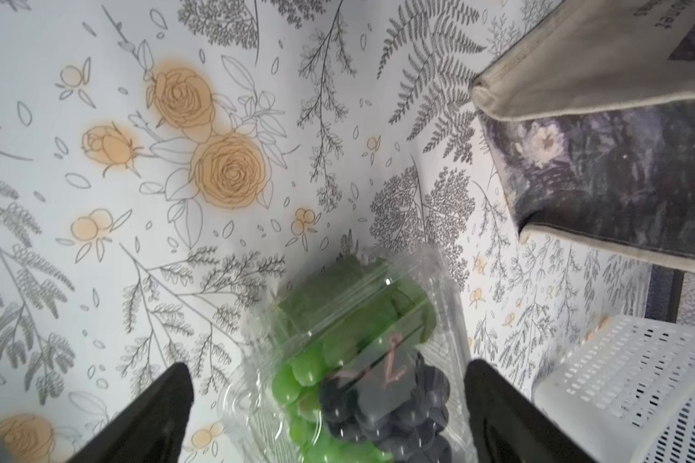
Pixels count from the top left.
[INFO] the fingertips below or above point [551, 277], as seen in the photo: below
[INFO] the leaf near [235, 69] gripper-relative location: left by 4.7 cm; up by 7.1 cm; forward by 11.3 cm
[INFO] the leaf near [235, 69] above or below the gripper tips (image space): above
